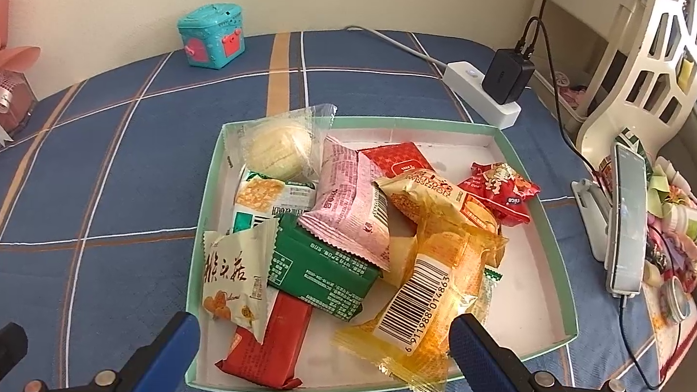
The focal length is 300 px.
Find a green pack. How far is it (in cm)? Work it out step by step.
Pixel: (312, 270)
Opposite edges: (301, 299), (330, 245)
Size in pixels = √((330 - 301)² + (299 - 245)²) = 61 px
Physical size ≈ 3.8 cm
Depth = focal length · physical size / size in pixels = 300 · 3.8 / 61 = 18.7 cm
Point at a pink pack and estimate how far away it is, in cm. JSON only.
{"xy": [347, 218], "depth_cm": 17.7}
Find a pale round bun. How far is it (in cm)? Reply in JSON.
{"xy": [280, 147], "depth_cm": 22.6}
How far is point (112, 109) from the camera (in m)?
0.341
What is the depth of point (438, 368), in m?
0.146
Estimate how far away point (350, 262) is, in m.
0.183
